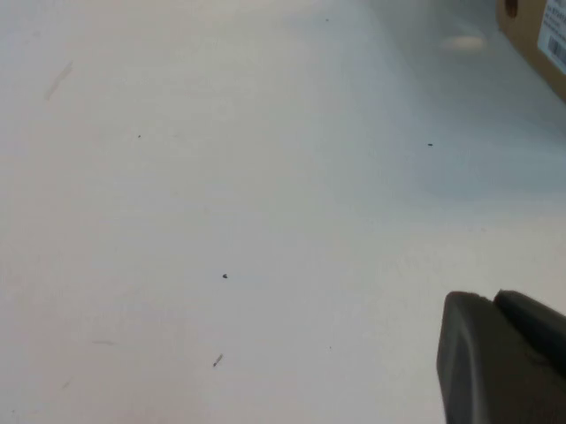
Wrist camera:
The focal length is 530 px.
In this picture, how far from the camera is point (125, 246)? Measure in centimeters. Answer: It's 31 centimeters away.
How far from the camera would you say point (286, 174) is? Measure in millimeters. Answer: It's roughly 343 millimeters from the lens.
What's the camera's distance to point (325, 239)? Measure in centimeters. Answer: About 30 centimeters.
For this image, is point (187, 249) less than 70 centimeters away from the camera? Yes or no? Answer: yes
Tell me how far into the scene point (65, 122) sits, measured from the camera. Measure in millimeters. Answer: Estimated at 406 millimeters.
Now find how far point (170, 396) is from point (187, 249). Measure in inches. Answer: My estimate is 3 inches.
